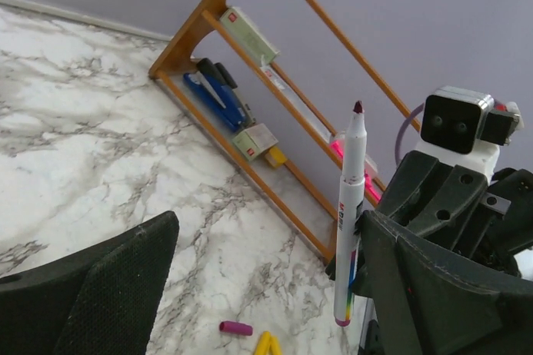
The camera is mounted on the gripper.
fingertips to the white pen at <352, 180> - 4.2 centimetres.
